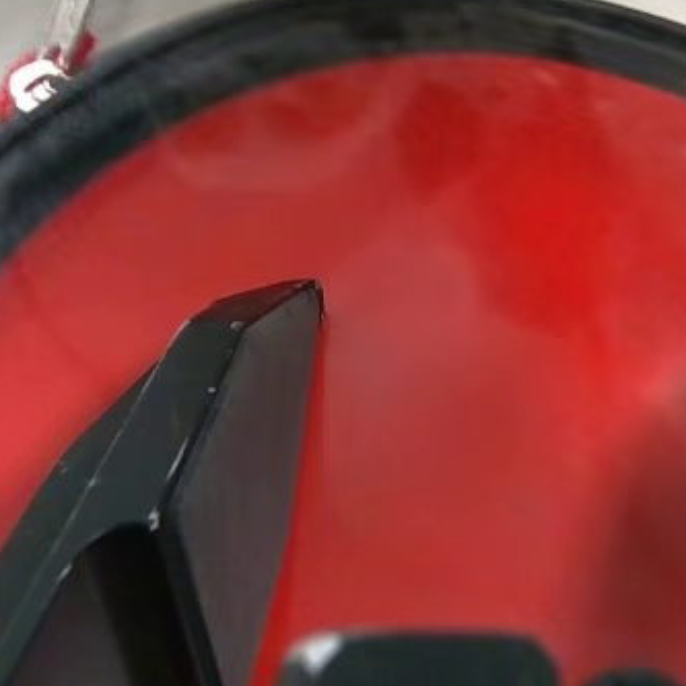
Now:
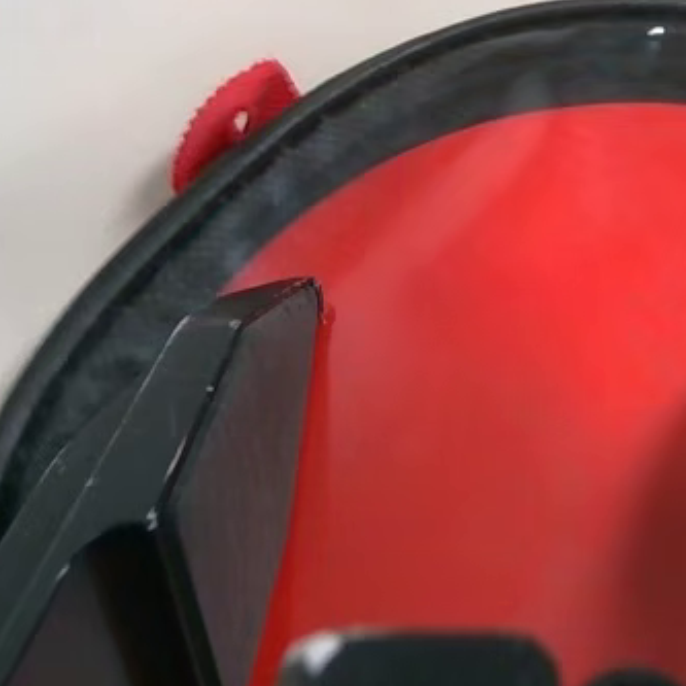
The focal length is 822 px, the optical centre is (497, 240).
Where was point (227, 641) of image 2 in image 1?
on the gripper
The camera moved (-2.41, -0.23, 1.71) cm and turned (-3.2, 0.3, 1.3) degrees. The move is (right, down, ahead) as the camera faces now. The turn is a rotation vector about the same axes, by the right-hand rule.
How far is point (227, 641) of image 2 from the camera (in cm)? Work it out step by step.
Same point in image 1: it moves with the camera, so can't triangulate
Depth by eye ~ 6.6 cm
